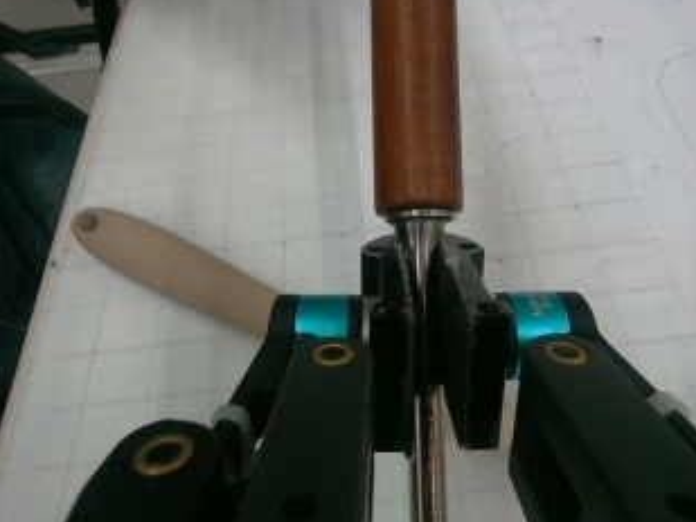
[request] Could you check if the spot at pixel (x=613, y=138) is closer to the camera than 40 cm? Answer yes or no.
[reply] yes
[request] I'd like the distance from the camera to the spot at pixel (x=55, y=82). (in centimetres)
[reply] 133.9 cm, roughly.
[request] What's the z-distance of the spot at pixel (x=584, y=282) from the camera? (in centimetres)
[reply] That's 17.5 cm.
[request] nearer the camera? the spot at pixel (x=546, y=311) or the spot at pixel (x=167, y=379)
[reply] The spot at pixel (x=546, y=311) is in front.
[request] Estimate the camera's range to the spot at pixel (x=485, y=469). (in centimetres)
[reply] Close to 14.7 cm.
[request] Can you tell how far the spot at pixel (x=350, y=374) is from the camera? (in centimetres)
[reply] About 6.5 cm from the camera.
